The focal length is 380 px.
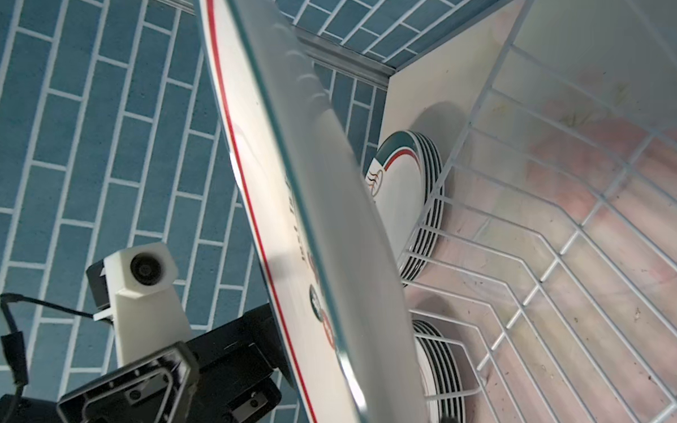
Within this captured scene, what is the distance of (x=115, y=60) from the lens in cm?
63.5

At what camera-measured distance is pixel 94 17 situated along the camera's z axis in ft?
2.06

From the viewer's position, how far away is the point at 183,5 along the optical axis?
655mm

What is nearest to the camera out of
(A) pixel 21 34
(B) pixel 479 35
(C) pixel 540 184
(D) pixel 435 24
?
(C) pixel 540 184

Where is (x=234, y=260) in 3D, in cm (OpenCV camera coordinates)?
(-16.0, 7.8, 68.3)

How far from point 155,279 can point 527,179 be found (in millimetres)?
302

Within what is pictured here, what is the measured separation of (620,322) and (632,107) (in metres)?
0.15

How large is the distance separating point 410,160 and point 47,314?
52.7cm

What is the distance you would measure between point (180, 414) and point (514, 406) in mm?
255

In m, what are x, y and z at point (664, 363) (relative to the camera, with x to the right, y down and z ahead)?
(0.196, 0.086, 0.192)

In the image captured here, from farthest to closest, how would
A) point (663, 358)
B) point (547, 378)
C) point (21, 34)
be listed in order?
point (21, 34), point (547, 378), point (663, 358)

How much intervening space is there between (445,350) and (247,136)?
288 mm

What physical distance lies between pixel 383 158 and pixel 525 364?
332mm

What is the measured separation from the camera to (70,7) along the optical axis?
62.1 cm

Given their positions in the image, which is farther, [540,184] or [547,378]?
[540,184]

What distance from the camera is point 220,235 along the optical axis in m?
0.68

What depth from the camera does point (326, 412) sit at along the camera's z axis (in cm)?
19.0

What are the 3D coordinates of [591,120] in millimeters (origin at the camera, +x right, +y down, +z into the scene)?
(205, -70, 274)

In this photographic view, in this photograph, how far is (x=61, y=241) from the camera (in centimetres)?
61.8

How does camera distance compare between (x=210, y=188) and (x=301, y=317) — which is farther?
(x=210, y=188)

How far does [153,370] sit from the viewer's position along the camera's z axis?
0.20 metres

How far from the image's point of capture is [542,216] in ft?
1.00

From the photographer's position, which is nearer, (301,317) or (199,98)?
(301,317)
